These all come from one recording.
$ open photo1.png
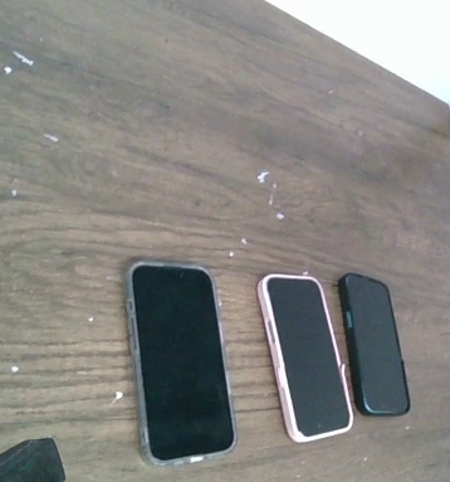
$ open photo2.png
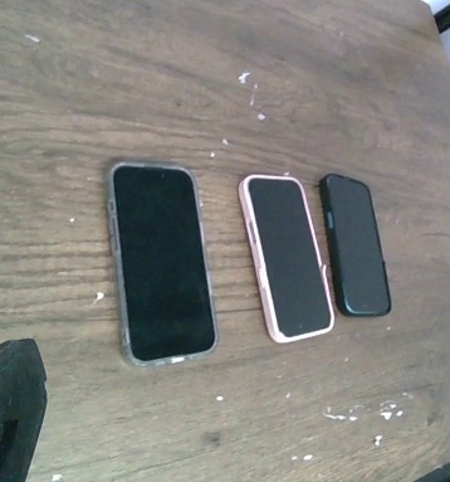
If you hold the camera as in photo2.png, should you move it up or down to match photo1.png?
Up.
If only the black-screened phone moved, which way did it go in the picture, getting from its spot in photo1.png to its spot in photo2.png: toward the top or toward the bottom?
Toward the top.
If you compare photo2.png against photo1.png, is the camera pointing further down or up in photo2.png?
Down.
